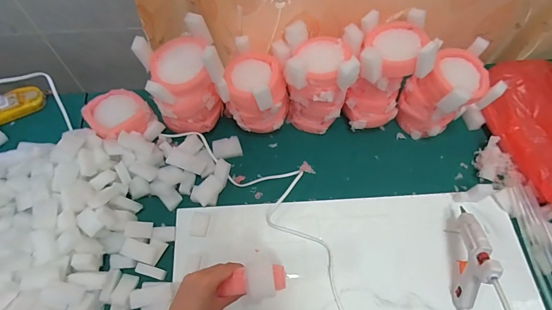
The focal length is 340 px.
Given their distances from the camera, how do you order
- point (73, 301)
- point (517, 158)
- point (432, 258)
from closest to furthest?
point (73, 301) < point (432, 258) < point (517, 158)

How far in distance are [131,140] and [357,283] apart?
0.46 meters

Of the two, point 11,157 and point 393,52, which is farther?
point 11,157

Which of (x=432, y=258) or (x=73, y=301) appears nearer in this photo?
(x=73, y=301)

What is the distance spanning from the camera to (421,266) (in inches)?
22.35

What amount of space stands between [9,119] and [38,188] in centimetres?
23.1

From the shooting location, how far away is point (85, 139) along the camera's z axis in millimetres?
583

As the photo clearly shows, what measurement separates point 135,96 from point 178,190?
0.21 m

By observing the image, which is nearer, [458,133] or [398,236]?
[398,236]

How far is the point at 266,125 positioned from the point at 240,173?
10.4 centimetres

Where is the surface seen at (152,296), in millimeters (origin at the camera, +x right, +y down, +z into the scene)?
(-186, 213, 510)

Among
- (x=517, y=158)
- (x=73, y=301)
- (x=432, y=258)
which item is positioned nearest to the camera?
(x=73, y=301)

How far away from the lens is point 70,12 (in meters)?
0.74

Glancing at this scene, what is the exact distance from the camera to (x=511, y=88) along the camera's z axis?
67.8 centimetres

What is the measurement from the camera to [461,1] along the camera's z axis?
0.56 metres

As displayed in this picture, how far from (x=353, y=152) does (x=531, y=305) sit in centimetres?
38.7

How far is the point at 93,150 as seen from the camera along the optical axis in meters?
0.57

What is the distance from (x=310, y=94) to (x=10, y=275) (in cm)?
52.7

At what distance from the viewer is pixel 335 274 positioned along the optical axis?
0.56 metres

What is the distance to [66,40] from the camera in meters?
0.77

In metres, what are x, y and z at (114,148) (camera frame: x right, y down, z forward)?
(-0.280, -0.010, 0.590)

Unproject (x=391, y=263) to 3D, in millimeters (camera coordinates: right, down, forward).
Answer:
(196, 184, 570)

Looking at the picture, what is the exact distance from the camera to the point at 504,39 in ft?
2.59
